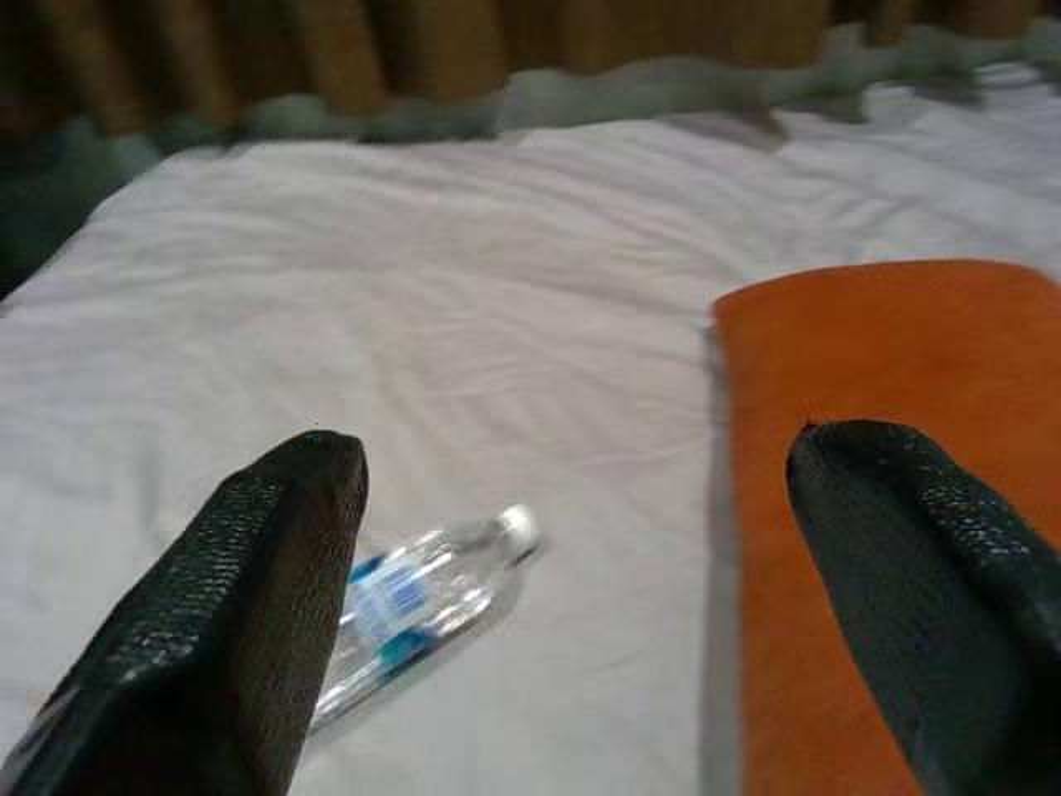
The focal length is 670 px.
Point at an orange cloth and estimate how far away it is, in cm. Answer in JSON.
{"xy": [945, 349], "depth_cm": 36.5}
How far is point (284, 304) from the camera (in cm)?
61.9
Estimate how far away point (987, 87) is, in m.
0.89
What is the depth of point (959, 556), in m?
0.06
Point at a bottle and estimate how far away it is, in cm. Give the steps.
Position in the image: (415, 596)
Opposite edges: (374, 555), (436, 645)
Apparent span = √((436 − 374)² + (645 − 555)²) = 109 px
Actual span ≈ 5.8 cm
Distance from the camera = focal length × actual span / apparent span = 670 × 5.8 / 109 = 35.7 cm
